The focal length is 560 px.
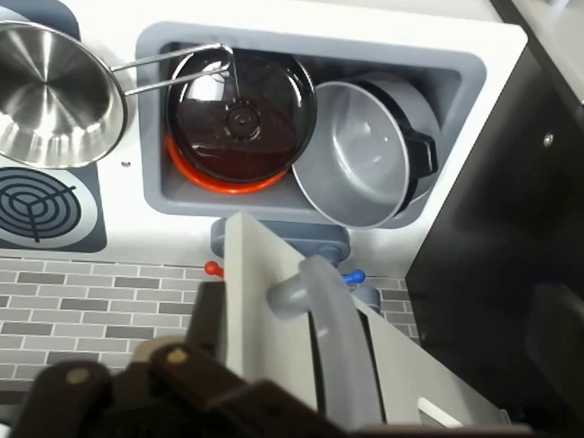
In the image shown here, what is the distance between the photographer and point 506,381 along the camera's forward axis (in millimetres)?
395

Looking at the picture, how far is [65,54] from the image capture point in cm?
38.2

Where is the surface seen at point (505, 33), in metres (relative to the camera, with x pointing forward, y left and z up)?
(0.402, -0.150, 0.130)

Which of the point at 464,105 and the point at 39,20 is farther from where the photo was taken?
the point at 464,105

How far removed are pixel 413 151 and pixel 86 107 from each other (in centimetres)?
24.2

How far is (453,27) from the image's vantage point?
396 millimetres

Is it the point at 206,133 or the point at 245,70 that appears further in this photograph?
the point at 206,133

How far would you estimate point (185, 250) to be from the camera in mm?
542

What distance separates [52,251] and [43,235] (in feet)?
0.08

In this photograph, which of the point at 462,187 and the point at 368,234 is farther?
the point at 368,234

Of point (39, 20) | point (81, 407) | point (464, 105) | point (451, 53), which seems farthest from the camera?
point (464, 105)

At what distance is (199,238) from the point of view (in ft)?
1.74

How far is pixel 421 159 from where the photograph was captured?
41.4 centimetres

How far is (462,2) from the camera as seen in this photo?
0.45 meters

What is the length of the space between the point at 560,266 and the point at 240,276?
10.06 inches

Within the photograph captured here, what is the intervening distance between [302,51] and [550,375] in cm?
29.9

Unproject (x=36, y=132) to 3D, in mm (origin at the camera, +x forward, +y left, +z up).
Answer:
(410, 189, 64)

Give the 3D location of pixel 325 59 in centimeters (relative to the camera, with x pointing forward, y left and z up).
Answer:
(42.4, -2.5, 12.0)

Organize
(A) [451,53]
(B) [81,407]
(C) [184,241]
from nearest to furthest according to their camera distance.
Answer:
(B) [81,407] → (A) [451,53] → (C) [184,241]

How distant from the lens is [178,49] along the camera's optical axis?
39.3 cm

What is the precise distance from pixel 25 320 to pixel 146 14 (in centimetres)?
29.2

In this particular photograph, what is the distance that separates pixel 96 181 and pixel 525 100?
1.124ft

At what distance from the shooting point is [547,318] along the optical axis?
15.2 centimetres
